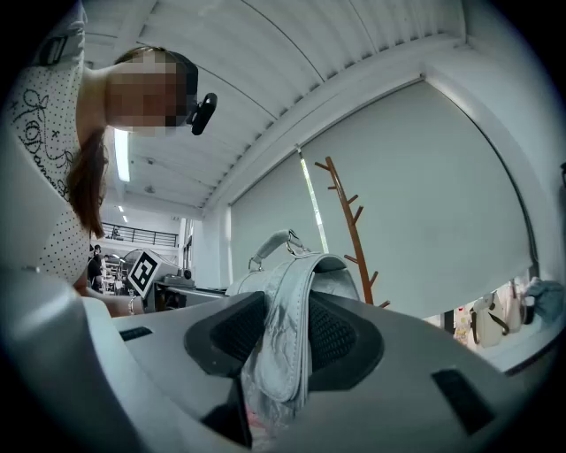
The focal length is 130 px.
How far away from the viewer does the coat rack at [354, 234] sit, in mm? 551
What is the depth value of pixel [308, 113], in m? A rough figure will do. 1.26
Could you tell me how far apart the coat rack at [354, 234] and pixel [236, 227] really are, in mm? 2066
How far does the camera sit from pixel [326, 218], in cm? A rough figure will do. 118
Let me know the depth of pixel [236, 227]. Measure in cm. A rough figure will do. 228
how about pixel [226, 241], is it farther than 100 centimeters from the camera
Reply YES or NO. YES
